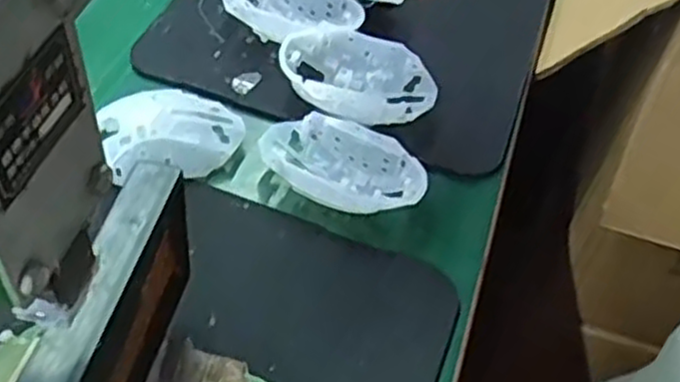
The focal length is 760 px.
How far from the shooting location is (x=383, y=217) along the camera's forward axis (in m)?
0.507

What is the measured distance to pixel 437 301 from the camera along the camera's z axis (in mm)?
476

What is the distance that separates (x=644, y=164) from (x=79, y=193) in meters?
0.509

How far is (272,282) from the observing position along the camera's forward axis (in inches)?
18.58

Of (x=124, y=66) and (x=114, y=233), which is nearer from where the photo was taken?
(x=114, y=233)

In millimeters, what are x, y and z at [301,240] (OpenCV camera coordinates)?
(-25, 32, 493)

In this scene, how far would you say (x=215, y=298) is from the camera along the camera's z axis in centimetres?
45.9

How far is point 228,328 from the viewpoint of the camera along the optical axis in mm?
450

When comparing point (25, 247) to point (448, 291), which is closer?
point (25, 247)

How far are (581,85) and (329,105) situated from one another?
0.965ft

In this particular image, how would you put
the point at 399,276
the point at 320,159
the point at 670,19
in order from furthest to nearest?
the point at 670,19
the point at 320,159
the point at 399,276

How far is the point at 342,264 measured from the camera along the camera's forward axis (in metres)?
0.484

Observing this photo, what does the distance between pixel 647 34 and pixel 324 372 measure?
0.398 m

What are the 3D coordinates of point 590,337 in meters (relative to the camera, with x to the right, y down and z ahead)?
(0.281, 0.164, 0.858)

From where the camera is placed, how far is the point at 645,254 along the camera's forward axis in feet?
2.418

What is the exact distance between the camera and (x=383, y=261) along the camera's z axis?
0.486m

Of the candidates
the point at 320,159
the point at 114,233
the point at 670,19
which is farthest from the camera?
the point at 670,19

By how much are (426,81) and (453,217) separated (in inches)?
4.35

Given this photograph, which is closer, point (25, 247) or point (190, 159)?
point (25, 247)

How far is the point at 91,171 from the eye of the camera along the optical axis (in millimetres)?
230

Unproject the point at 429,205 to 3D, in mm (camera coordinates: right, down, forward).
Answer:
(61, 10, 517)

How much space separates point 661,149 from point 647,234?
0.270 ft

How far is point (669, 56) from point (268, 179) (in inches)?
12.48
